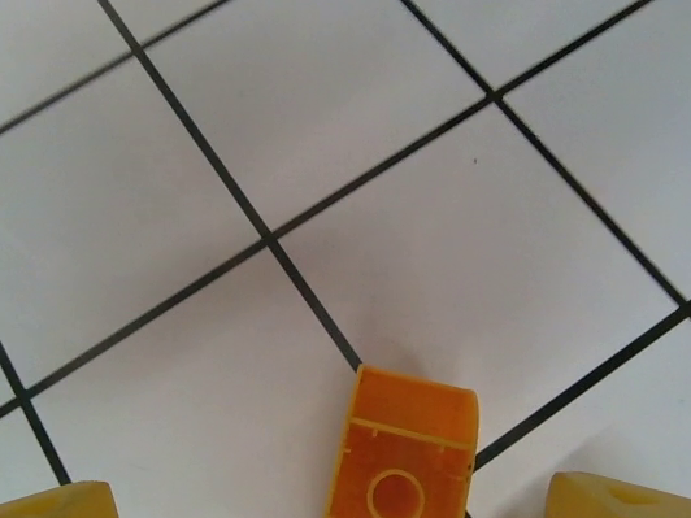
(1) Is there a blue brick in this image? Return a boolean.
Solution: false
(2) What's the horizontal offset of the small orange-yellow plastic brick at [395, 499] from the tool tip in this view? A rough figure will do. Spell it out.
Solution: right sixteen millimetres
